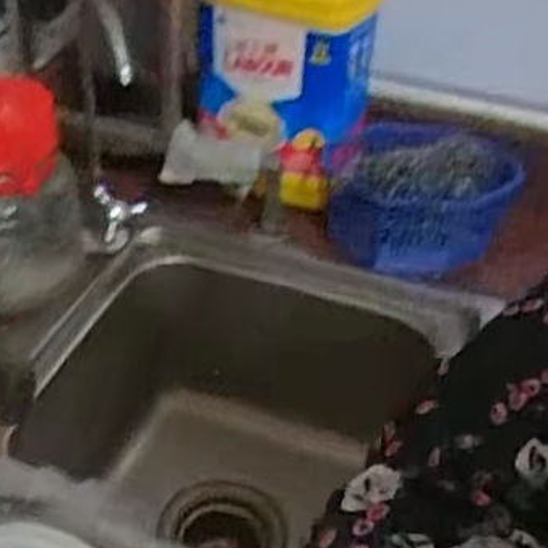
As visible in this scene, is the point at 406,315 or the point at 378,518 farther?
the point at 406,315

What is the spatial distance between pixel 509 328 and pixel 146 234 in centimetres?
50.1

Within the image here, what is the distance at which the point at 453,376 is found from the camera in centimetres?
37.0

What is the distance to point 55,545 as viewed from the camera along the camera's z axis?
52.2 cm

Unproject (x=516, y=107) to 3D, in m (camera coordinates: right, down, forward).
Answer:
(0.236, -0.162, 0.917)

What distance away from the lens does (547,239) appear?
33.37 inches

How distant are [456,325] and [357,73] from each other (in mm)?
248

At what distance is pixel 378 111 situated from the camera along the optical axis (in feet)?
2.965

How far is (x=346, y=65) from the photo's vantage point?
0.822 metres

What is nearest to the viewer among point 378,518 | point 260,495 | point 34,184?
point 378,518

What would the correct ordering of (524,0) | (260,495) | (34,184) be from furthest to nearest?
(524,0)
(260,495)
(34,184)

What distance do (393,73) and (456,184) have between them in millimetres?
191

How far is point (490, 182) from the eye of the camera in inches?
29.82

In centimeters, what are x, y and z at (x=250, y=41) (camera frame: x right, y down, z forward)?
(-2.1, -20.0, 79.2)

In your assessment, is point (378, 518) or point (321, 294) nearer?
point (378, 518)

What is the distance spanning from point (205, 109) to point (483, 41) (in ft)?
1.038

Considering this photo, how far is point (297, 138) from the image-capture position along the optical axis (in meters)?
0.815

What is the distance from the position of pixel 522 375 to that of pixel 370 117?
22.21 inches

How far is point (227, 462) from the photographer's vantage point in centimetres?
84.4

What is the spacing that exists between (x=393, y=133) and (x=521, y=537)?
54.7 centimetres

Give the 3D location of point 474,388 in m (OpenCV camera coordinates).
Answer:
(0.078, 0.045, 0.363)

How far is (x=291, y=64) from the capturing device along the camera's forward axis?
781mm

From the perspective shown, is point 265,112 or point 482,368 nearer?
point 482,368
